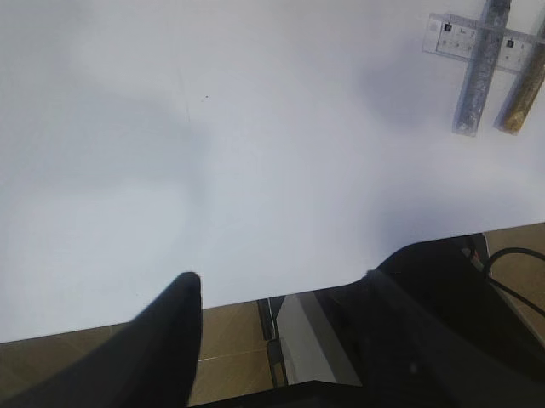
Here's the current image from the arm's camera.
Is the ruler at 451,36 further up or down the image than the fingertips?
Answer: In the image, the ruler at 451,36 appears further up.
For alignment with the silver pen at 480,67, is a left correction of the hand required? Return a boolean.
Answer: false
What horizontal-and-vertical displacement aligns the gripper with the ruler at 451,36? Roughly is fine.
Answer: It needs 13 cm to the right and 7 cm up.
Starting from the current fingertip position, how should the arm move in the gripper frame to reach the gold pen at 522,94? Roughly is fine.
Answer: 19 cm to the right, 2 cm up and 23 cm forward to get there.
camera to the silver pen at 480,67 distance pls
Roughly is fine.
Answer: Its depth is about 32 cm.
